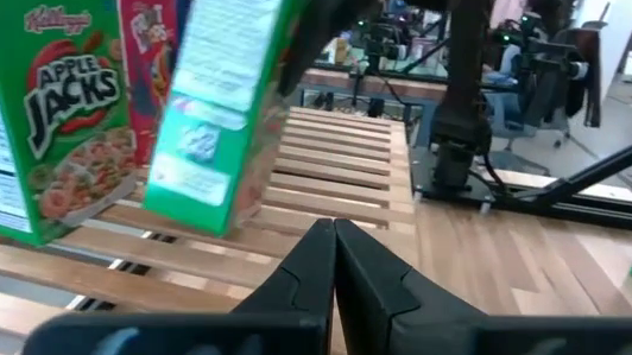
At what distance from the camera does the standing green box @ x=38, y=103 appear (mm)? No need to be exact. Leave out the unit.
166
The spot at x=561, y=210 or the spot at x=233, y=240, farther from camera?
spot at x=561, y=210
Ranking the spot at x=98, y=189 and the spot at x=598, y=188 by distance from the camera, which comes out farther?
spot at x=598, y=188
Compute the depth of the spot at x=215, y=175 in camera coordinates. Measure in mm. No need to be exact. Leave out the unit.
183
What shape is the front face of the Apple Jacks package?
A rectangle
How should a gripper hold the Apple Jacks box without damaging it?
Grip it gently across its narrow sides so the cardboard isn't crushed.
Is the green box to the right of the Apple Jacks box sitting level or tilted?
It is tilted at an angle.
